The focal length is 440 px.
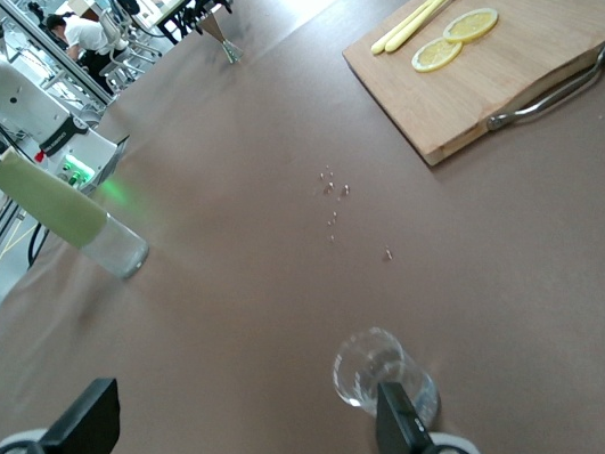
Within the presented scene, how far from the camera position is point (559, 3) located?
44.5 centimetres

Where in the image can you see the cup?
(382, 375)

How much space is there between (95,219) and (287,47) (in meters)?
0.513

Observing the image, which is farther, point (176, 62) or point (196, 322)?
point (176, 62)

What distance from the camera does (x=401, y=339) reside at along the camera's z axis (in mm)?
337

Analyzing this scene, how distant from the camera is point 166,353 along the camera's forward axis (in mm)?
496

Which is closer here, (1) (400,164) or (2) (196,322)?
(1) (400,164)

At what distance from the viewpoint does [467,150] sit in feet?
1.377

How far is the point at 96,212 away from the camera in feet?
2.060

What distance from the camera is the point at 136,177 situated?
94.8 cm

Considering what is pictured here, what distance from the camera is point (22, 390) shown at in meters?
0.642

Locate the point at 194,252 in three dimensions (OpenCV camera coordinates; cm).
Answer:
(-14.9, 3.5, 60.0)

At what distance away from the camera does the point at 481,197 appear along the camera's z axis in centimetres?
37.7

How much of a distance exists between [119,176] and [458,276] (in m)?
0.898

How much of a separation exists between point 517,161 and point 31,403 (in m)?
0.682

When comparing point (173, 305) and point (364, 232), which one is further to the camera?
point (173, 305)

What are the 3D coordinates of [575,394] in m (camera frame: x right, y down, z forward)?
(0.154, 0.094, 0.253)

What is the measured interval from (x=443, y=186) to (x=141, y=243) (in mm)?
472
